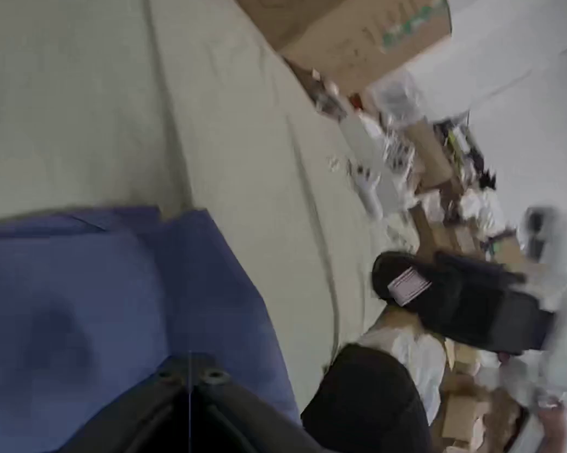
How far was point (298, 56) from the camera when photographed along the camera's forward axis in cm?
74.7

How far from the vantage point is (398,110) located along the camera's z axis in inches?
51.49

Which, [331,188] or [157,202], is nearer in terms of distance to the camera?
[157,202]

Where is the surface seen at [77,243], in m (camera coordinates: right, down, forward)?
(-0.122, 0.010, 0.157)

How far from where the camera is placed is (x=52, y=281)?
0.443 feet

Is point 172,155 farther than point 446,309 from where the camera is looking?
Yes

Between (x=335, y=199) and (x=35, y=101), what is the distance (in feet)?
1.60

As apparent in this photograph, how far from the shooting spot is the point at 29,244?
131 mm

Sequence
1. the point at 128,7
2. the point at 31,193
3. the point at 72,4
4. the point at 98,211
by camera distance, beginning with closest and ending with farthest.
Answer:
the point at 31,193 → the point at 98,211 → the point at 72,4 → the point at 128,7

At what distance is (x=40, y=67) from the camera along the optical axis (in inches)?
6.82

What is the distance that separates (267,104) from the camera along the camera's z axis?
49.1 cm

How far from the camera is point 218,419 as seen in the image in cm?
6.9

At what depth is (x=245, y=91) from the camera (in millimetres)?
447

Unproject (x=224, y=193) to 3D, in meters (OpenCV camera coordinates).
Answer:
(-0.057, -0.033, 0.301)

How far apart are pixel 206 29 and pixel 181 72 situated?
185 mm

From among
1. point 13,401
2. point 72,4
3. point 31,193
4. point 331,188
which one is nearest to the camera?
point 13,401

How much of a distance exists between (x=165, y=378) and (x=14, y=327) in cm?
10.4

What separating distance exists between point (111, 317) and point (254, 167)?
0.837 feet

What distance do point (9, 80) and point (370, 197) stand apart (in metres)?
0.68

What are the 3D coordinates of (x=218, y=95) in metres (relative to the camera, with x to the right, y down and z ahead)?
(-0.077, -0.172, 0.375)

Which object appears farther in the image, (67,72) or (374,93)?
(374,93)

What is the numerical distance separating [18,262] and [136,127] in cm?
16.1

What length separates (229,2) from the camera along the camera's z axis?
63.1 centimetres
